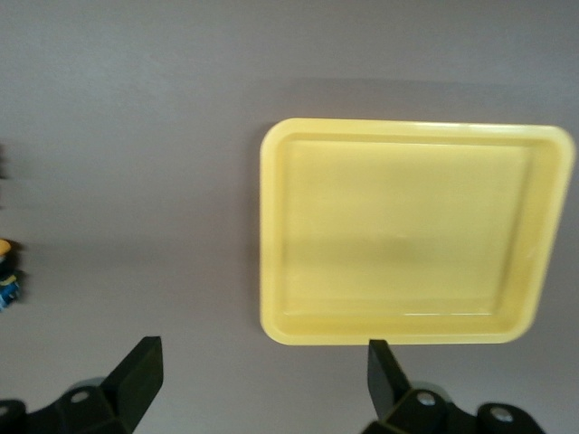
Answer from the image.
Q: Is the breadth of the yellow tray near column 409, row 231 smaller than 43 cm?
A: Yes.
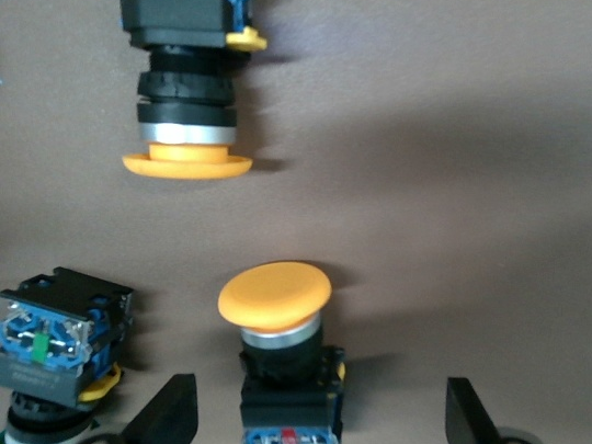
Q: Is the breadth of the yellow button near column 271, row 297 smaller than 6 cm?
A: Yes.
